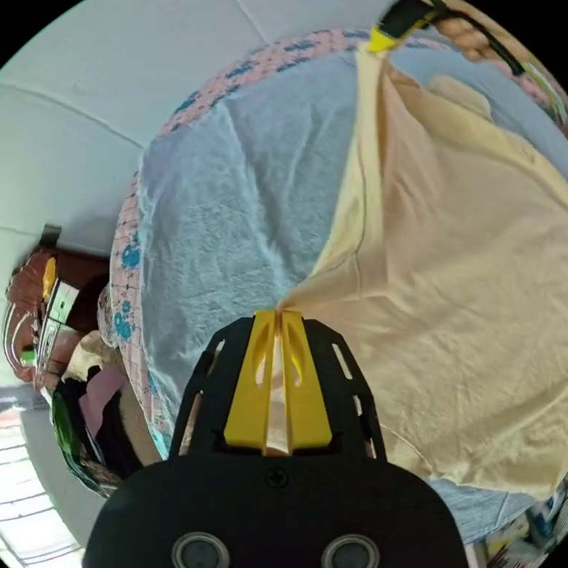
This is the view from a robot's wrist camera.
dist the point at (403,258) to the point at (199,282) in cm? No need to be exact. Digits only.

36

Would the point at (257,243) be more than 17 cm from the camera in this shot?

yes

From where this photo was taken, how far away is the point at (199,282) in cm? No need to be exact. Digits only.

39

